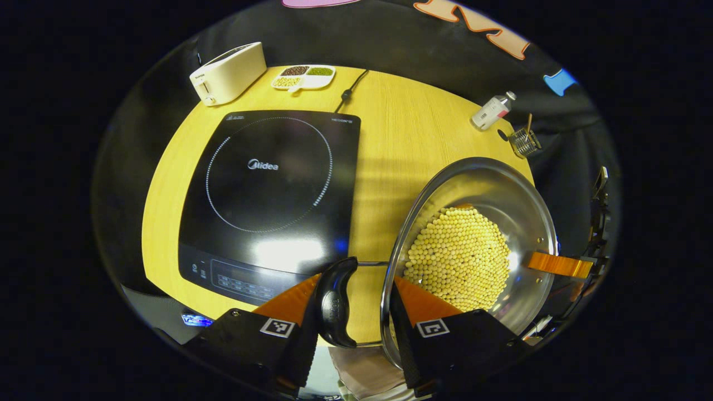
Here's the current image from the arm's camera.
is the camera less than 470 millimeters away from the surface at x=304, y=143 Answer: Yes
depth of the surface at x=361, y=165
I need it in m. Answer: Roughly 0.291 meters
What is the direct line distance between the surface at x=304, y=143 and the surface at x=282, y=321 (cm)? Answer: Roughly 24.3 centimeters
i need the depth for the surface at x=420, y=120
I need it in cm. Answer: Roughly 34.9 centimeters
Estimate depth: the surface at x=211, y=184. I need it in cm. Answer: Roughly 20.1 centimeters
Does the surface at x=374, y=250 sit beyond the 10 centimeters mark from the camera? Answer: Yes
